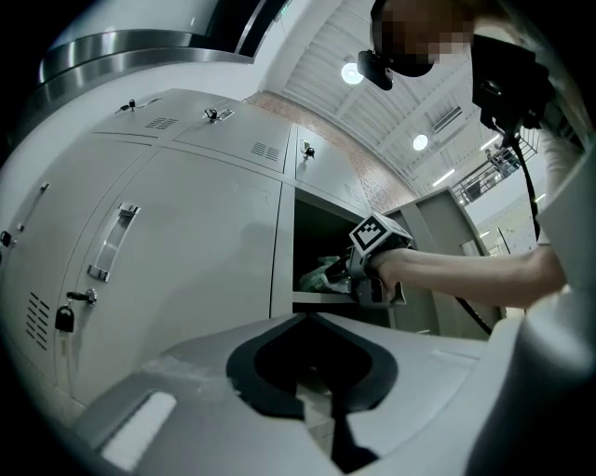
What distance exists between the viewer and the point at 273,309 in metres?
0.163

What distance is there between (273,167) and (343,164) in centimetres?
35.6

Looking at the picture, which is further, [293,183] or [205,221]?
[293,183]

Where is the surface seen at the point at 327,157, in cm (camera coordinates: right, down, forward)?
(10.0, -30.3, 46.8)

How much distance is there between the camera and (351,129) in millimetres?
3069

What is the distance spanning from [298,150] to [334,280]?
38.5 cm

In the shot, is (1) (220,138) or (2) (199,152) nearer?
(2) (199,152)

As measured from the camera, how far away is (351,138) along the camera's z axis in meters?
2.928

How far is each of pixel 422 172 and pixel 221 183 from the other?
624.8 centimetres

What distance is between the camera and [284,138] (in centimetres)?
38.9

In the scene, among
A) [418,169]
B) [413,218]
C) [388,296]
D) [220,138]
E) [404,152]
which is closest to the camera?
[388,296]

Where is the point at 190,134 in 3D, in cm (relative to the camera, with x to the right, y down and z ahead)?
(-23.9, -23.2, 21.7)

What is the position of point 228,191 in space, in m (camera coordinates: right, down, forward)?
(-0.115, -0.079, 0.206)

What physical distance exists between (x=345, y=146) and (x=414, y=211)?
8.304ft

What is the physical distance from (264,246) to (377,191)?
2.127 meters

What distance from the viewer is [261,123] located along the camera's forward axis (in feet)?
1.233

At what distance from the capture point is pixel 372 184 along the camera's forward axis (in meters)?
1.845

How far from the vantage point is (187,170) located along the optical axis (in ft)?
0.599

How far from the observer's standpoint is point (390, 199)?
198.4 cm

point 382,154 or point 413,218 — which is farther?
point 382,154

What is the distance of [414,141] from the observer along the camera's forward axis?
114.60 inches

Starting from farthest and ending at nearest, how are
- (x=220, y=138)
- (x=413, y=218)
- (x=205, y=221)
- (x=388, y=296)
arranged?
(x=413, y=218)
(x=220, y=138)
(x=388, y=296)
(x=205, y=221)

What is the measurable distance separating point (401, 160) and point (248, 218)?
546.1 centimetres
